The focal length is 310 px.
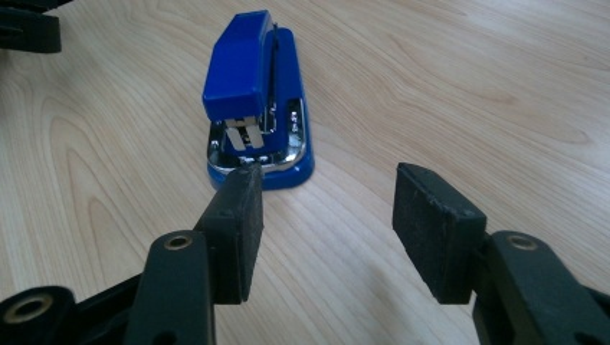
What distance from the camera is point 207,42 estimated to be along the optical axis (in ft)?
0.829

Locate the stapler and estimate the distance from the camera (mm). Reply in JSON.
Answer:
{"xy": [256, 92], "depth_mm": 126}

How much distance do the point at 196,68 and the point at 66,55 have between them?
0.127 m

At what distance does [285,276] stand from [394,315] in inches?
1.93

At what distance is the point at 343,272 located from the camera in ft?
0.459

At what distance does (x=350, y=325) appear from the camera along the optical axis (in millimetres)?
128

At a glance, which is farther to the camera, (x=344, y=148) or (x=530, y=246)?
(x=344, y=148)

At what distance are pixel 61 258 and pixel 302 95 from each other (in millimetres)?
154

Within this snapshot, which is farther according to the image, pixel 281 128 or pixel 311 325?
pixel 281 128

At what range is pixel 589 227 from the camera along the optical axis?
0.139 meters

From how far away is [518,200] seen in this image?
0.491 ft

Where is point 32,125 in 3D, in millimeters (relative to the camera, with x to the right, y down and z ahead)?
(-191, -33, 218)

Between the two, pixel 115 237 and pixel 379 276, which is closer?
pixel 379 276

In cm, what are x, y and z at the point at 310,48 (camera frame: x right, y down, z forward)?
(0.4, -9.3, 23.4)

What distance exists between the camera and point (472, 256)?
2.79 inches

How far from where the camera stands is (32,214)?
0.575 feet

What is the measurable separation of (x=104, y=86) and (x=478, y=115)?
26.0 cm

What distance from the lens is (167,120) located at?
0.206 metres
